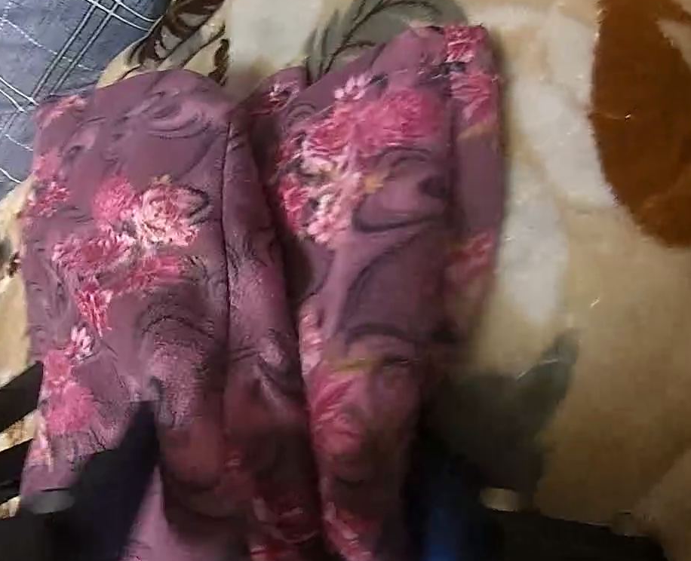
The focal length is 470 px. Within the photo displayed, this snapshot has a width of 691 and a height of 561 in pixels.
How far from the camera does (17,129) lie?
1.214 feet

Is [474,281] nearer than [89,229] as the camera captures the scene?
Yes

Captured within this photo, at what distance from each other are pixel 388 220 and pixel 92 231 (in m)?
0.11

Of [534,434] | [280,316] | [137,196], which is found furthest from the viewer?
[137,196]

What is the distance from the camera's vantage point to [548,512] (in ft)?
0.28

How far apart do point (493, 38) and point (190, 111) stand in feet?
0.33

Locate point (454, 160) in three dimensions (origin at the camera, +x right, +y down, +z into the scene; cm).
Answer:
(2.7, -2.8, 10.7)

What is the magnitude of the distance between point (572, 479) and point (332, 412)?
0.186 feet

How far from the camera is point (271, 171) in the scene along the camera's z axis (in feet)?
0.46

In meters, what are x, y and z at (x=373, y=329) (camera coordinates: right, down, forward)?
(0.006, 0.011, 0.104)

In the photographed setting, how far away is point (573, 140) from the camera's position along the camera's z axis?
97 mm

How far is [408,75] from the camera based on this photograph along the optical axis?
4.51 inches

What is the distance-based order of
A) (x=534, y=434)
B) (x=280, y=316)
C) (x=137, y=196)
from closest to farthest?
(x=534, y=434)
(x=280, y=316)
(x=137, y=196)

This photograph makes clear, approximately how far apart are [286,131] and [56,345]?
114 millimetres

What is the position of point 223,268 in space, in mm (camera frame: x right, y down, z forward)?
(-32, -3, 120)

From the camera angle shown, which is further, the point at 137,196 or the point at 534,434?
the point at 137,196

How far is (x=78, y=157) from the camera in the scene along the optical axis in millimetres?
166

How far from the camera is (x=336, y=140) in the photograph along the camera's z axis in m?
0.13

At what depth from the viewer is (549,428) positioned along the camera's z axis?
0.09 meters

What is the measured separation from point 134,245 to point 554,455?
0.13m

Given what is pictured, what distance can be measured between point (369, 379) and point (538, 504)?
49mm

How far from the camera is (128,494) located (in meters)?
0.09
